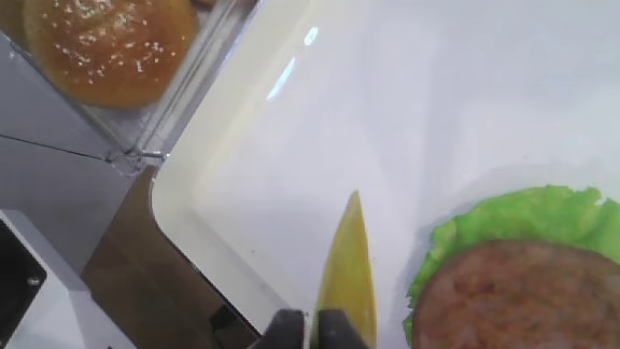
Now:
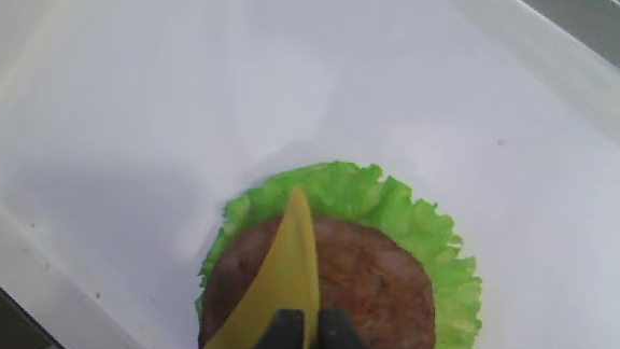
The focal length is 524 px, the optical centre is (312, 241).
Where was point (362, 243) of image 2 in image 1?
[585, 267]
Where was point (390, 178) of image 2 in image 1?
[609, 200]
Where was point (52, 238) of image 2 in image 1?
[268, 262]
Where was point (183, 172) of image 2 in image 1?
[385, 201]
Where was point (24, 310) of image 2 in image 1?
[249, 324]
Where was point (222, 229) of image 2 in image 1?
[429, 254]
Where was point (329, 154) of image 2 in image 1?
[535, 179]
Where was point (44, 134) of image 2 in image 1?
[263, 172]
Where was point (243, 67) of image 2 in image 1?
[444, 101]
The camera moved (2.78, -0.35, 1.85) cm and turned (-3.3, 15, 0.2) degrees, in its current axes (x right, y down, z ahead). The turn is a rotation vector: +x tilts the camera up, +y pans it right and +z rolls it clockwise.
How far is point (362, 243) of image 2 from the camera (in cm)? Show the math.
Match in image 1: (585, 267)
Lens distortion: small
With the camera's turn undone = (585, 267) rotated by (3.3, -15, -0.2) degrees = (428, 235)
Parallax in x = 428 - 362 = 66 px
Pixels from centre = 428 - 312 = 116 px
Depth = (focal length × move right - pixels from centre × move ahead) / parallax = (524 × 2.78 - 116 × 1.85) / 66 = (1456.72 - 214.6) / 66 = 1242.12 / 66 = 18.8 cm
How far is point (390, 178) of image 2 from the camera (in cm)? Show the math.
Match in image 1: (609, 200)
Lens distortion: small
With the camera's turn undone = (609, 200) rotated by (3.3, -15, -0.2) degrees = (449, 174)
Parallax in x = 449 - 390 = 59 px
Pixels from centre = 449 - 312 = 137 px
Depth = (focal length × move right - pixels from centre × move ahead) / parallax = (524 × 2.78 - 137 × 1.85) / 59 = (1456.72 - 253.45) / 59 = 1203.27 / 59 = 20.4 cm
